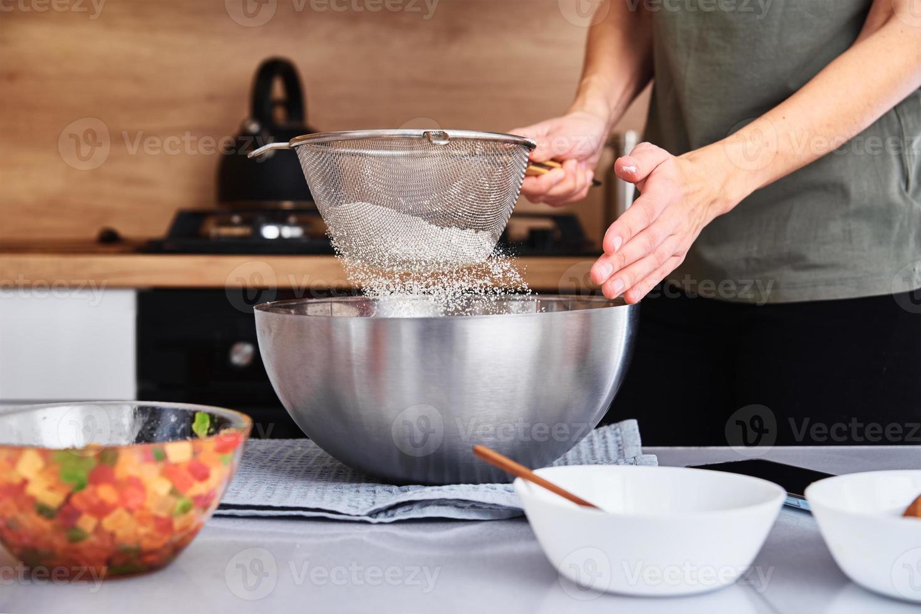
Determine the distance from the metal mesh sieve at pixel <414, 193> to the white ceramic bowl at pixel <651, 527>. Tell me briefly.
approx 49.9 cm
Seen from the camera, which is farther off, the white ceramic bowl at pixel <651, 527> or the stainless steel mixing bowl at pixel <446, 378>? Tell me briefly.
The stainless steel mixing bowl is farther.
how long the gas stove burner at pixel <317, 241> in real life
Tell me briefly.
Looks like 62.6 cm.
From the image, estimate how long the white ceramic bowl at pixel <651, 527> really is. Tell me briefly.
Maybe 13.0 cm.
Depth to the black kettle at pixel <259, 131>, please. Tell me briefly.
Somewhere near 208.7 cm.
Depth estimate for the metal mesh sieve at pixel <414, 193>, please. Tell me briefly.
Roughly 119.4 cm.
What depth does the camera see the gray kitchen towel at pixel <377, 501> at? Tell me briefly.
The depth is 90.9 cm.
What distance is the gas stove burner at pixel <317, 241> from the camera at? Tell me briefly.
About 192.9 cm from the camera.
